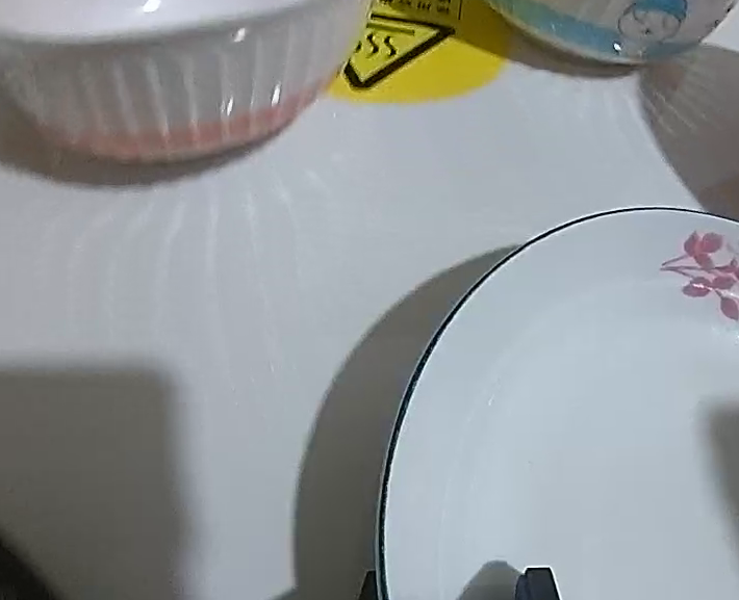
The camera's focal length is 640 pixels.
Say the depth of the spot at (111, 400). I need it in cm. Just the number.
13.7
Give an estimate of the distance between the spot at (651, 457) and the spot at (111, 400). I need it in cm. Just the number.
12.7
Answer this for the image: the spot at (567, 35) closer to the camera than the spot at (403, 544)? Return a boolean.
false
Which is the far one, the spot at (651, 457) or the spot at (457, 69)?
spot at (457, 69)
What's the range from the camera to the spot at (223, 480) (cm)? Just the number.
13.0
